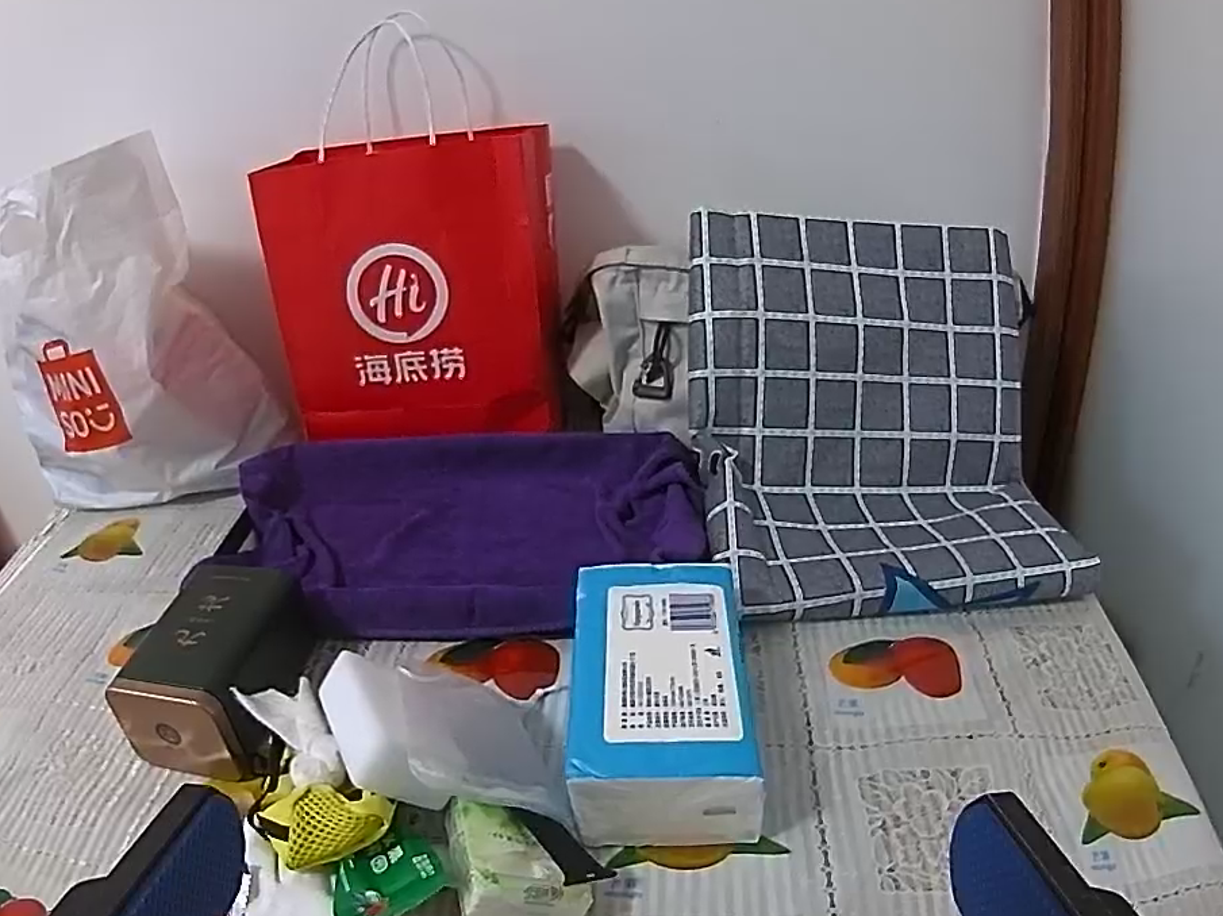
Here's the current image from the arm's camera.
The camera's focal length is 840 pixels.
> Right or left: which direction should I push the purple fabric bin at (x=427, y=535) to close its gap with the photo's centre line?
right
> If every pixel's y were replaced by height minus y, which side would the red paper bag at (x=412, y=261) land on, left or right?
left
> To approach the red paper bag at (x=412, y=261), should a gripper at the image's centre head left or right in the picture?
left
